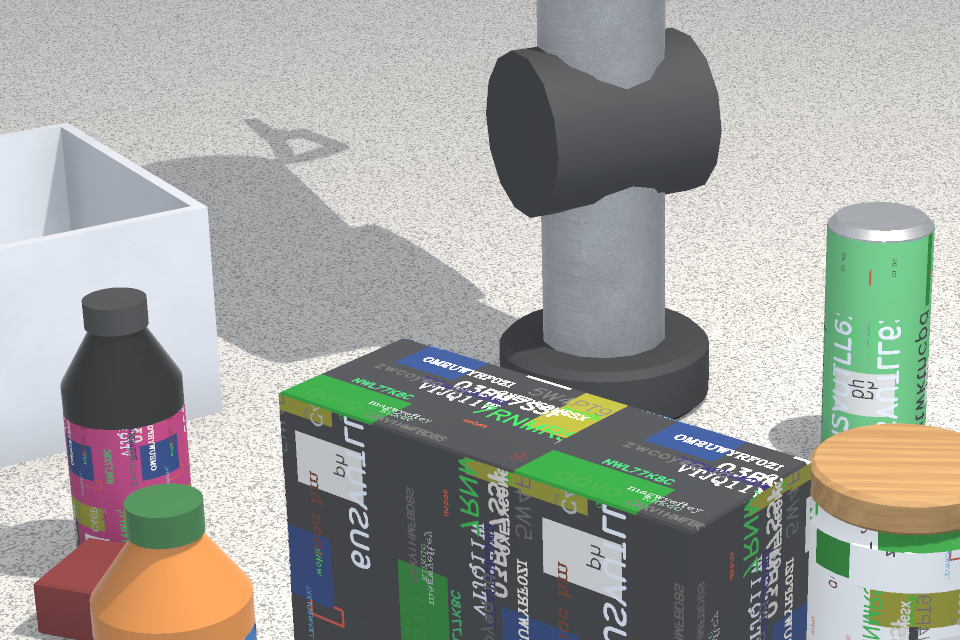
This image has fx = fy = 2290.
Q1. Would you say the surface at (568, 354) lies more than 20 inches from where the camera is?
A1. yes

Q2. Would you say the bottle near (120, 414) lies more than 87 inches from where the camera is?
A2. no

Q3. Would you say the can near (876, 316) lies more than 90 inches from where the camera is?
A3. no

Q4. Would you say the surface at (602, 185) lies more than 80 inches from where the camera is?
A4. no

